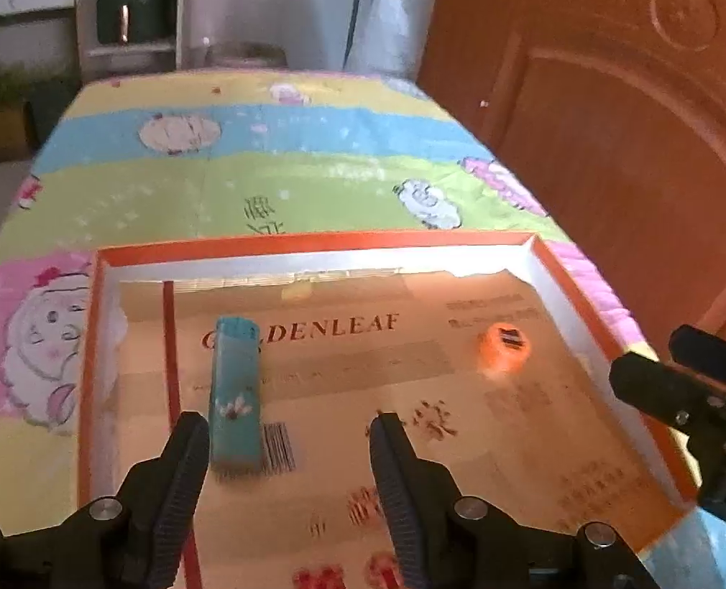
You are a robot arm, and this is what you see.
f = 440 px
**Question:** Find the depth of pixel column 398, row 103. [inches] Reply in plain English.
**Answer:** Roughly 22.0 in from the viewpoint.

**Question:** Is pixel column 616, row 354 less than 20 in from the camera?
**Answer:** yes

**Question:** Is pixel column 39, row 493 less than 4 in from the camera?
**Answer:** no

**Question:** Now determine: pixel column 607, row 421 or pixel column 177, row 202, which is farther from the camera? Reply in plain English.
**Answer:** Pixel column 177, row 202 lies farther out.

